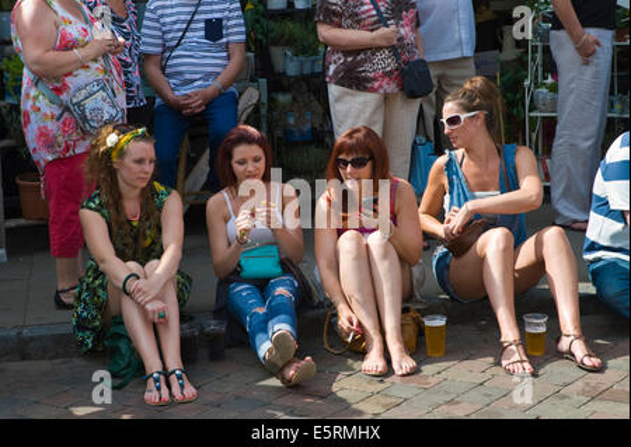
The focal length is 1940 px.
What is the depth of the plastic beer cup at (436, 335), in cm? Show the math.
Edge pixels: (434, 314), (439, 356)
True span ≈ 19.8 cm
Span in the image = sqrt((439 - 434)^2 + (356 - 314)^2) = 42 px
Distance from the camera = focal length * true span / span in the image = 1940 * 19.8 / 42 = 914.6 cm
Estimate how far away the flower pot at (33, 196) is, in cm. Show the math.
Edge pixels: (27, 172), (36, 221)
True span ≈ 32.5 cm
Span in the image = sqrt((36 - 27)^2 + (221 - 172)^2) = 50 px
Distance from the camera = focal length * true span / span in the image = 1940 * 32.5 / 50 = 1261.0 cm
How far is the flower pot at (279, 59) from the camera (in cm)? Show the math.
Edge pixels: (277, 45), (277, 73)
True span ≈ 20.6 cm
Span in the image = 73 - 45 = 28 px
Distance from the camera = focal length * true span / span in the image = 1940 * 20.6 / 28 = 1427.3 cm
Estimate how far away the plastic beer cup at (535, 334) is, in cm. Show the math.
Edge pixels: (535, 313), (535, 356)
True span ≈ 19.8 cm
Span in the image = 356 - 313 = 43 px
Distance from the camera = focal length * true span / span in the image = 1940 * 19.8 / 43 = 893.3 cm
